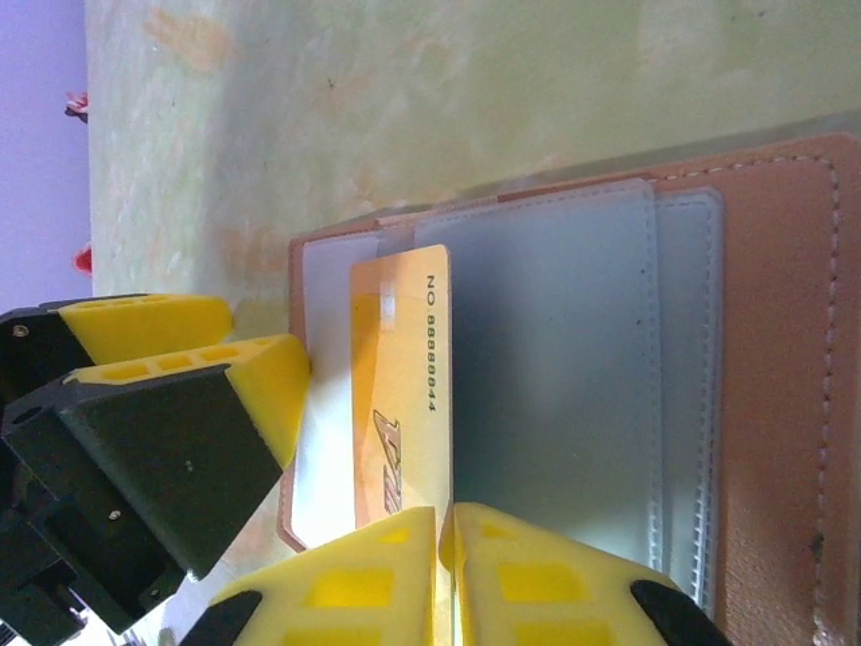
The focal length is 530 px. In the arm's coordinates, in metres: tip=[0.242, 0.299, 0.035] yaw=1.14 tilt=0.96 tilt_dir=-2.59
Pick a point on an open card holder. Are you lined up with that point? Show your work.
Open card holder: at (767, 337)
Spot straight below the gripper: (530, 502)
Offset right in the picture ~ 0.044 m
Offset up in the picture ~ 0.033 m
Picture right, in the arm's axes = (cos(yaw), sin(yaw)) = (cos(1.14), sin(1.14)) = (0.418, 0.909)
Picture up, in the arm's axes = (-sin(yaw), cos(yaw)) = (-0.909, 0.418)
Move = offset right * picture right + offset up * picture up = 0.044 * (0.418, 0.909) + 0.033 * (-0.909, 0.418) = (-0.012, 0.054) m
Target = tip + move = (0.242, 0.299) + (-0.012, 0.054) = (0.230, 0.353) m
Length of the move = sqrt((-0.012)**2 + 0.054**2) = 0.055 m
Lined up (within 0.02 m)? 0.055 >= 0.02, so no
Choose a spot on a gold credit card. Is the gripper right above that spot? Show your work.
Gold credit card: at (397, 404)
Spot straight below the gripper: (530, 502)
Offset right in the picture ~ -0.019 m
Offset up in the picture ~ 0.021 m
Picture right, in the arm's axes = (cos(yaw), sin(yaw)) = (cos(1.14), sin(1.14)) = (0.418, 0.909)
Picture up, in the arm's axes = (-sin(yaw), cos(yaw)) = (-0.909, 0.418)
Move = offset right * picture right + offset up * picture up = -0.019 * (0.418, 0.909) + 0.021 * (-0.909, 0.418) = (-0.027, -0.008) m
Target = tip + move = (0.242, 0.299) + (-0.027, -0.008) = (0.215, 0.291) m
Length of the move = sqrt((-0.027)**2 + (-0.008)**2) = 0.028 m
Lined up (within 0.02 m)? 0.028 >= 0.02, so no
